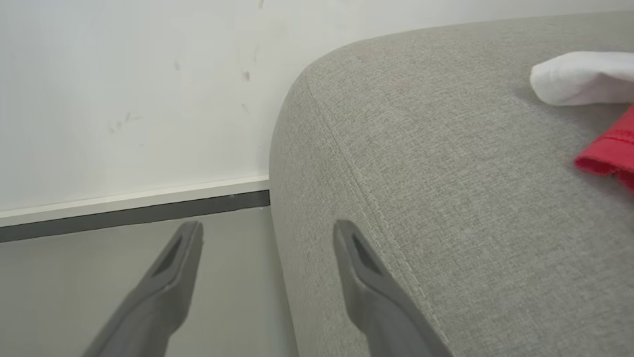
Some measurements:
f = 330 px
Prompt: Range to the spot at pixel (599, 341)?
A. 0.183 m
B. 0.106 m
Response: B.

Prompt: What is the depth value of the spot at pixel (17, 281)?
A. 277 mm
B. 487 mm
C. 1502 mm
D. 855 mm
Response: B.

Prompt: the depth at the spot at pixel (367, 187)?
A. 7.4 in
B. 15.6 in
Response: A.

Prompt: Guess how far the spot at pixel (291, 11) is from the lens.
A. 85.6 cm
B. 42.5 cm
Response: B.

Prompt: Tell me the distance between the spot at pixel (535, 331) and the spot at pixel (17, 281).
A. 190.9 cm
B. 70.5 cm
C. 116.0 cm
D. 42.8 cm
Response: B.

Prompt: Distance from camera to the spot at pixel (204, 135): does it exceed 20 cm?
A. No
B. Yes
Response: B.

